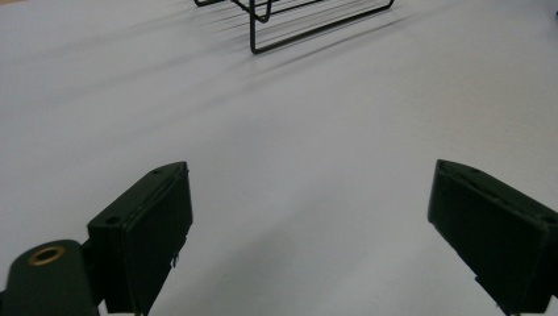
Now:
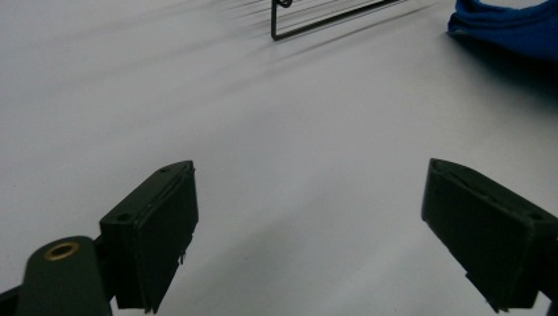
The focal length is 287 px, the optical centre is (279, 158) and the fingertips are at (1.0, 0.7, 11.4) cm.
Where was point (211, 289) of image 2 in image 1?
[205, 300]
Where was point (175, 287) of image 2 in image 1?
[169, 298]
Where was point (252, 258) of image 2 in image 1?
[245, 268]
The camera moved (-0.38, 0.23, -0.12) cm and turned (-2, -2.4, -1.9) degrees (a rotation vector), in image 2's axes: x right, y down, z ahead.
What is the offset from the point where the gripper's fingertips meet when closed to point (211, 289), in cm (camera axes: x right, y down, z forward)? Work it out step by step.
Same point in image 1: (205, 300)
Lens distortion: small
With the camera's turn undone = (205, 300) rotated by (2, 2.4, 1.9) degrees = (214, 284)
Shift in y = 284 - 289 = -5 px, too small to triangulate
Depth by eye ≈ 13.0 cm
Right of the camera = (x - centre x) * depth / focal length = (211 - 279) * 13.0 / 287 = -3.1 cm
Down from the camera = (y - centre y) * depth / focal length = (289 - 158) * 13.0 / 287 = 5.9 cm
Offset = (right, down, depth) - fingertips = (-3.1, 5.9, 13.0) - (1.0, 0.7, 11.4) = (-4.1, 5.2, 1.6) cm
Is that point where the fingertips would close? no
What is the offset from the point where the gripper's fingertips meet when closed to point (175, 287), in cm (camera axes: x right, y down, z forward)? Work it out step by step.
Same point in image 1: (169, 298)
Lens distortion: small
With the camera's turn undone = (169, 298) rotated by (2, 2.4, 1.9) degrees = (180, 280)
Shift in y = 280 - 287 = -7 px, too small to triangulate
Depth by eye ≈ 13.0 cm
Right of the camera = (x - centre x) * depth / focal length = (175 - 279) * 13.0 / 287 = -4.7 cm
Down from the camera = (y - centre y) * depth / focal length = (287 - 158) * 13.0 / 287 = 5.8 cm
Offset = (right, down, depth) - fingertips = (-4.7, 5.8, 13.0) - (1.0, 0.7, 11.4) = (-5.7, 5.1, 1.6) cm
Is that point where the fingertips would close? no
